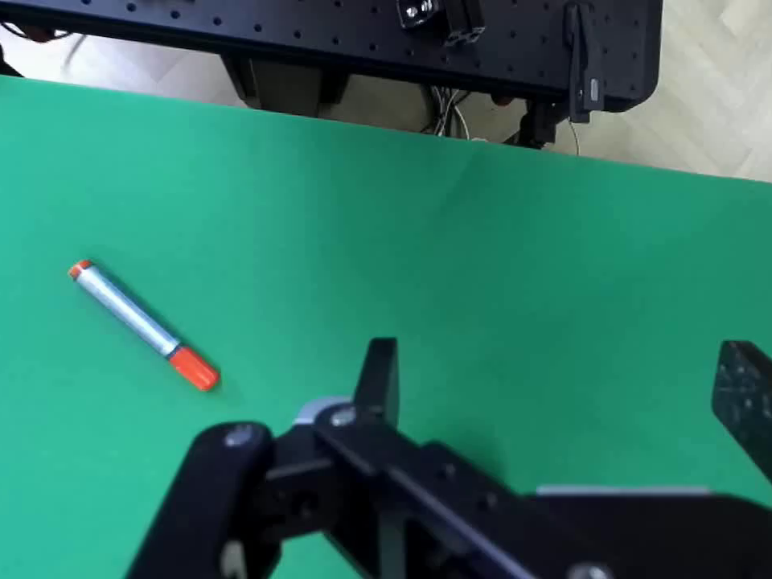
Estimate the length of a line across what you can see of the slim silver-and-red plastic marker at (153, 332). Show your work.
Actual size ~ 13.2 cm
Edge pixels: (74, 264), (215, 385)
Size in pixels = sqrt((215 - 74)**2 + (385 - 264)**2) = 186 px
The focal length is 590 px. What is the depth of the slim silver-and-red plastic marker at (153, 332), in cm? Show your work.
Depth = focal length * actual size / size in pixels = 590 * 13.2 / 186 = 41.9 cm
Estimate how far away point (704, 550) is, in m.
0.084
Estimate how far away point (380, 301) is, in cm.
49.3
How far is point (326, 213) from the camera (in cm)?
48.0
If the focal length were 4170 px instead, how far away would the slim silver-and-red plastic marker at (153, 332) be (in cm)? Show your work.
Depth = focal length * actual size / size in pixels = 4170 * 13.2 / 186 = 295.9 cm
